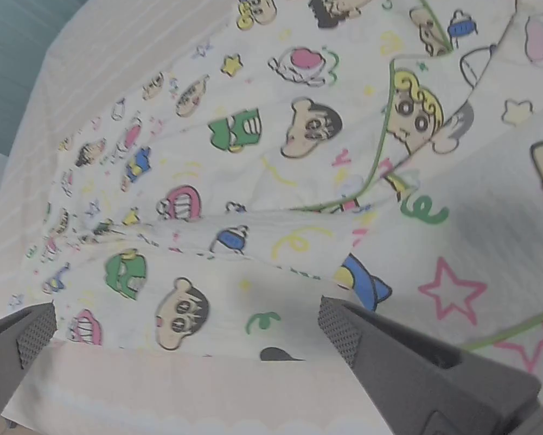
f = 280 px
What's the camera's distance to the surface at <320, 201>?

16.9 cm

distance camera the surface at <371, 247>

14.5 cm

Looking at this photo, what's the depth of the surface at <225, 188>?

20.5 cm

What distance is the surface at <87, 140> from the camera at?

33.9 cm

